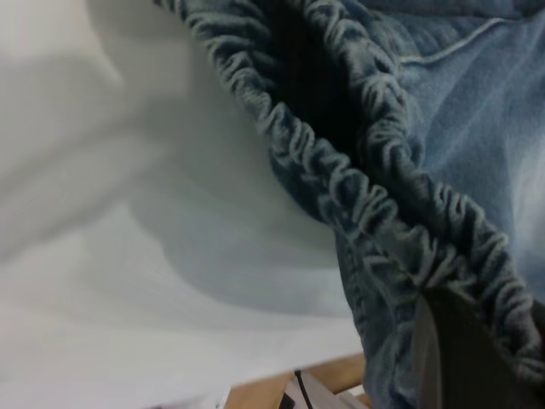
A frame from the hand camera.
Next, the distance between the spot at pixel x=260, y=354 and the spot at pixel x=165, y=182. In centimeters, please. Leave out the unit. -> 14.3
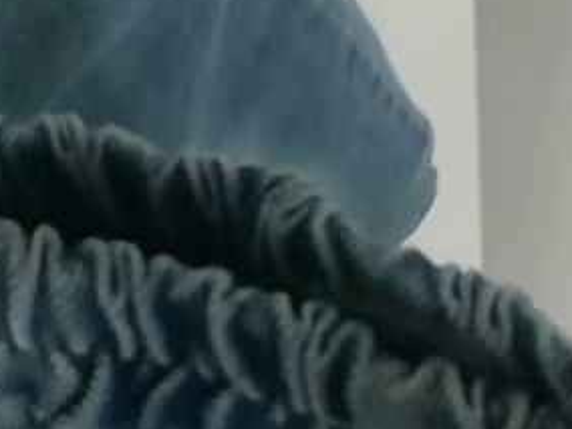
Next, the distance between the spot at pixel x=560, y=240 and the spot at pixel x=516, y=17. In centimeters, please. Leave out the unit. -> 19.4
